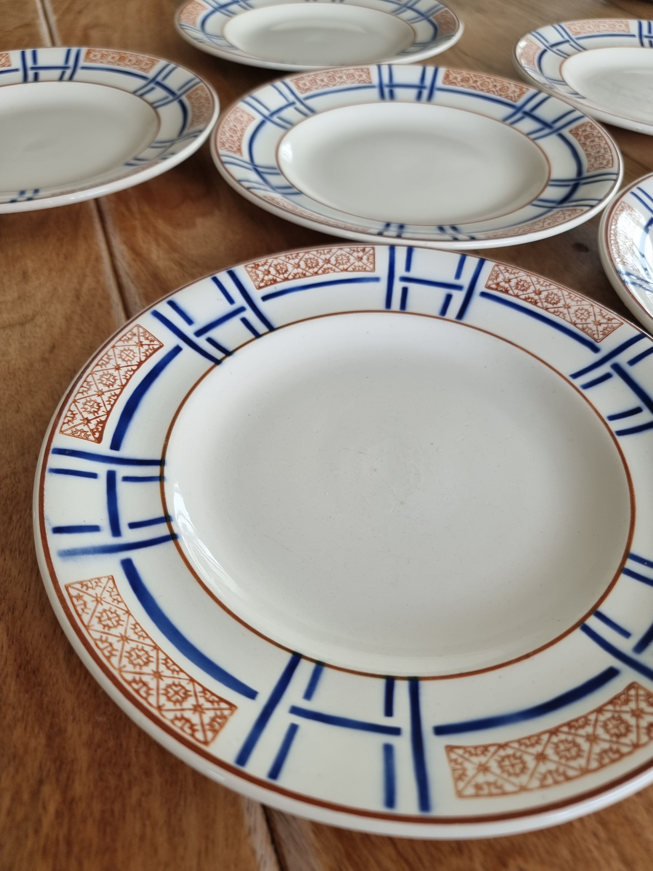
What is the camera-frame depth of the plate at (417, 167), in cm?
37.0
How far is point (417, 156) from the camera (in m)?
0.355
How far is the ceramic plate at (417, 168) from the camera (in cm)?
37.0
